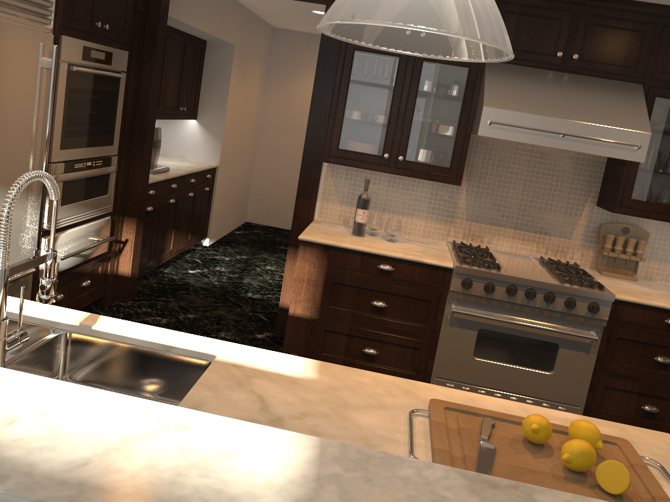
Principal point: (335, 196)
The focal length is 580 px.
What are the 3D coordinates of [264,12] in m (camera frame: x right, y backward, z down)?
(-0.77, -6.27, -2.00)

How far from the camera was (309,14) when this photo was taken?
19.3 feet

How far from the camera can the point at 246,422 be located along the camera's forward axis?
1.07 meters

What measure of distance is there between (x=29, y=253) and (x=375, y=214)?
2054 millimetres

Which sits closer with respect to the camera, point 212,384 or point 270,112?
point 212,384

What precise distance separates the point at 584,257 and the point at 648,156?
800 millimetres

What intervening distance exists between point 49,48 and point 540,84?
2.75m

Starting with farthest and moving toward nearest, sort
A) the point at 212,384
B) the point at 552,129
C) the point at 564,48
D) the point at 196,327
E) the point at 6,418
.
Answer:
the point at 196,327 > the point at 564,48 > the point at 552,129 > the point at 212,384 > the point at 6,418

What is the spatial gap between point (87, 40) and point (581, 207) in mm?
3298

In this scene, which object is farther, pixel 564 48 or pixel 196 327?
pixel 196 327

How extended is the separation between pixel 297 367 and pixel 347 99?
2.25 m

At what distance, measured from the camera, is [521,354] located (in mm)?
3435

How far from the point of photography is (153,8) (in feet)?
13.2

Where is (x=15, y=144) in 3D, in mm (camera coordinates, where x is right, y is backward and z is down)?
(-1614, -2917, -265)

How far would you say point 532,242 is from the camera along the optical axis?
394 cm

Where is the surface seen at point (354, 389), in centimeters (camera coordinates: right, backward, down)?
(6, -166, 55)

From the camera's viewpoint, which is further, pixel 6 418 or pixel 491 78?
pixel 491 78

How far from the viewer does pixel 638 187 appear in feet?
11.6

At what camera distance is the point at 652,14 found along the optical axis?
11.1 feet

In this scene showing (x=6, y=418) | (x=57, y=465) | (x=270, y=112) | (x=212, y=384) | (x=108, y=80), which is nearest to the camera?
(x=57, y=465)

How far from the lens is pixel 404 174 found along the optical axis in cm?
368

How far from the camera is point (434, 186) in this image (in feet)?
13.0

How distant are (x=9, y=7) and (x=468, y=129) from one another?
8.45 ft
